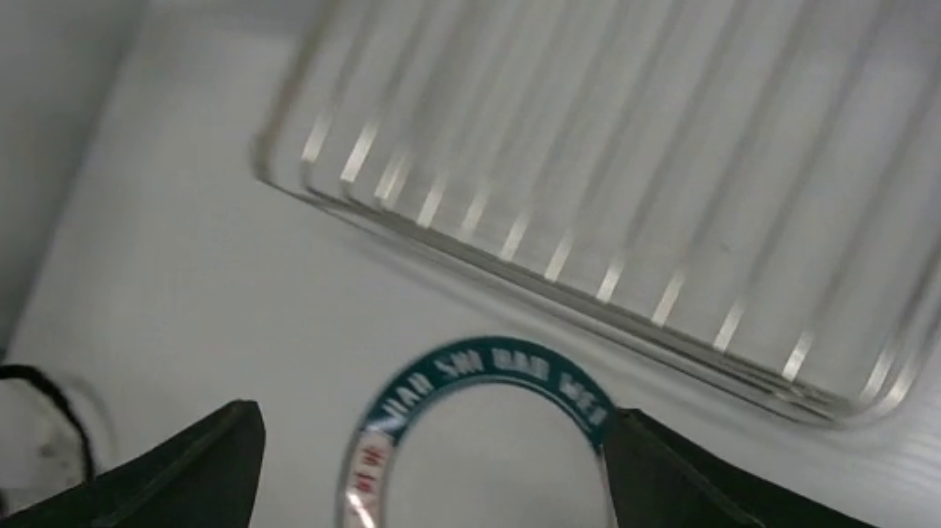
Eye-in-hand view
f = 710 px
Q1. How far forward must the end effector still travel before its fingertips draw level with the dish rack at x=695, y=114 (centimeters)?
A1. Approx. 22.8 centimeters

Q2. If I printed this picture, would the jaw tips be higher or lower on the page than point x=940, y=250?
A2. Lower

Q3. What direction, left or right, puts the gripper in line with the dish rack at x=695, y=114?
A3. Right

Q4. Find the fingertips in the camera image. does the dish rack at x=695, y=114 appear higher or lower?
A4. Higher

